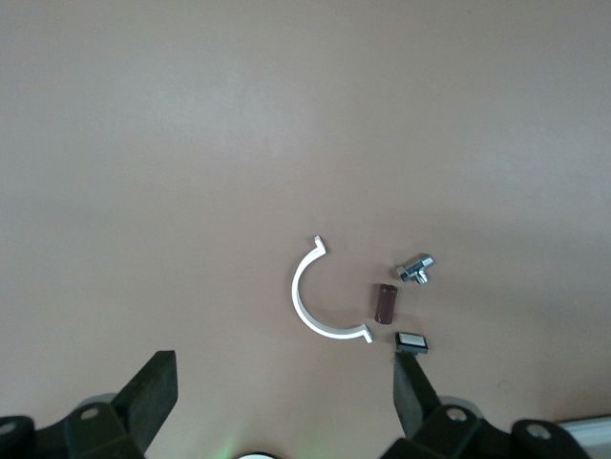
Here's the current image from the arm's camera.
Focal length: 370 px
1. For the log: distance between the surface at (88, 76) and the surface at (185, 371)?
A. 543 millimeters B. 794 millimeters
A.
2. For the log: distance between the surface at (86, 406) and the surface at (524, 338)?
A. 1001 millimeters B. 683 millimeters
B.
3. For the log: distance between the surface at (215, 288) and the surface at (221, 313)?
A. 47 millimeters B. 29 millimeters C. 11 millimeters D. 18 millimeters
A.
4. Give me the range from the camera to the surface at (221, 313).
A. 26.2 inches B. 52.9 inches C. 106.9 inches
A.
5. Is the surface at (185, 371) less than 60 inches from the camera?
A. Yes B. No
A.
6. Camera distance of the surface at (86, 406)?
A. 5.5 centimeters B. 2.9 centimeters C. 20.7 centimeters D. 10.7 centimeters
D.
